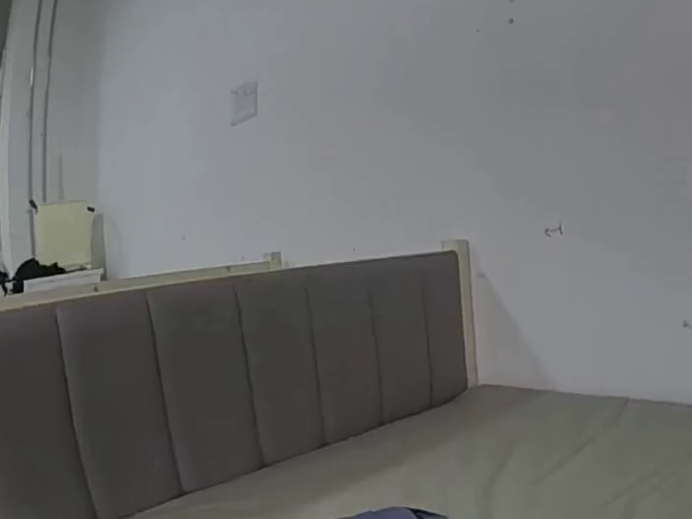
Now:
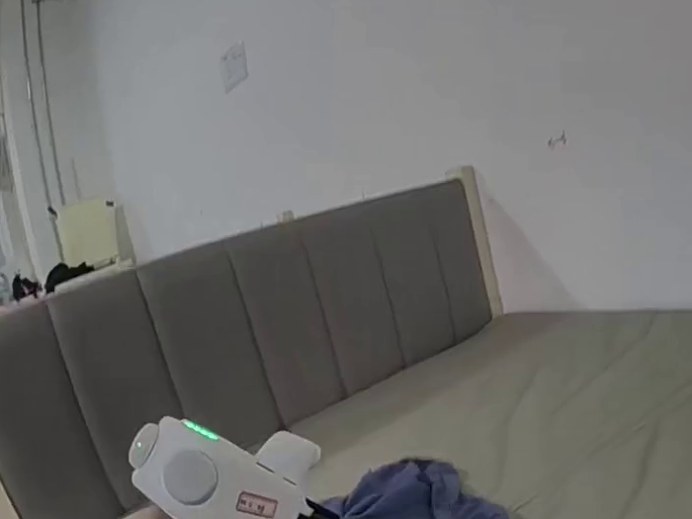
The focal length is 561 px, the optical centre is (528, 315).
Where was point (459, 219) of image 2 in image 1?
[449, 289]
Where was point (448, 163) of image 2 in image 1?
[444, 235]
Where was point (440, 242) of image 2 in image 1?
[430, 308]
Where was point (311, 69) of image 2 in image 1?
[322, 119]
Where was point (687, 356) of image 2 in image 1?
[658, 443]
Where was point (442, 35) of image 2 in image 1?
[457, 110]
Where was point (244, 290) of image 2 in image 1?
[246, 327]
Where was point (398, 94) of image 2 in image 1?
[406, 159]
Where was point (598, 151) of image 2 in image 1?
[592, 243]
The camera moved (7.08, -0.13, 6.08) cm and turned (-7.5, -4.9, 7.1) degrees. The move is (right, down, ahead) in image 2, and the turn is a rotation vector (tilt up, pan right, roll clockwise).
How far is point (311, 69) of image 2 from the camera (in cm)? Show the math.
Match in image 1: (322, 119)
Lens distortion: too large to triangulate
Depth by eye ≈ 162.1 cm
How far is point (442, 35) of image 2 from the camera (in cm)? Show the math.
Match in image 1: (457, 110)
Lens distortion: too large to triangulate
Depth by eye ≈ 130.0 cm
